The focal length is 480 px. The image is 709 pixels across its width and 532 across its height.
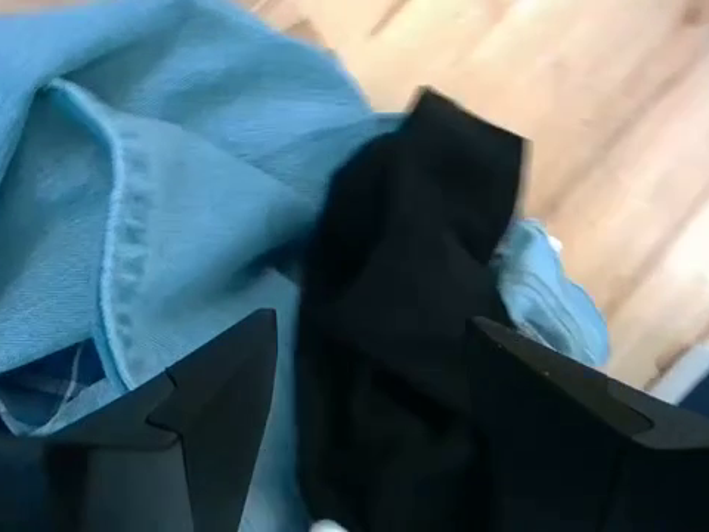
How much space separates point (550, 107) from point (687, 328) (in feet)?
0.814

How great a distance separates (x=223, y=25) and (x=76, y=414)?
0.502 ft

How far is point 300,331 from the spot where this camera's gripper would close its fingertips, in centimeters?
5.3

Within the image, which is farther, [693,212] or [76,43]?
[693,212]

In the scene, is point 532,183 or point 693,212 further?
point 693,212

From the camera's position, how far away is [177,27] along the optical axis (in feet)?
0.552

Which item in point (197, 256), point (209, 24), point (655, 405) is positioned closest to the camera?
point (655, 405)

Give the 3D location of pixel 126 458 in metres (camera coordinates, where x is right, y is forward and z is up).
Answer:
(-0.022, 0.044, -0.018)

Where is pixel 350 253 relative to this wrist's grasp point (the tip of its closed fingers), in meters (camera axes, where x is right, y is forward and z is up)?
(-0.004, 0.048, 0.023)

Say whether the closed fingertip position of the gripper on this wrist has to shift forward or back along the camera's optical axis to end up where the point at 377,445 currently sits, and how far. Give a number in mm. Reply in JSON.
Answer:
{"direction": "forward", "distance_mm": 46}

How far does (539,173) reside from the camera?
0.327 m

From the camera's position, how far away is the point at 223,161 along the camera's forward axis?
15.7 centimetres

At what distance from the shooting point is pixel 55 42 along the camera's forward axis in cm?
13.9

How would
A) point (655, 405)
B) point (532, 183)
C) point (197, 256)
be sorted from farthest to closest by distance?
point (532, 183) → point (197, 256) → point (655, 405)

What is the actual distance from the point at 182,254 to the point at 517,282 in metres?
0.168

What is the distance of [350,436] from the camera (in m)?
0.156

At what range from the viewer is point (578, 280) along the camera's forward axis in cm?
36.1

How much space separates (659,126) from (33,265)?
1.346 ft

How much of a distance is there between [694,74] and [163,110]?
39.4cm

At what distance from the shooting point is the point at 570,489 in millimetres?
73

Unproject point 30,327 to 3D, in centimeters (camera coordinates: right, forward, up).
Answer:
(-10.5, 14.8, -2.0)

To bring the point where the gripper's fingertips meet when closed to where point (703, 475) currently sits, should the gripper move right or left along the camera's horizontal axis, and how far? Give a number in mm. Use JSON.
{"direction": "right", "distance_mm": 33}

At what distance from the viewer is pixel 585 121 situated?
337mm

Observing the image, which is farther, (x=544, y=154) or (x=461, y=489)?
(x=544, y=154)

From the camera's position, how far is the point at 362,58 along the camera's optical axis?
26.0 centimetres

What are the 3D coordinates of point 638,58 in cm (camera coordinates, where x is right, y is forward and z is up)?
(19.8, 34.8, 14.5)

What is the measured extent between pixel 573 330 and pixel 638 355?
0.619 ft
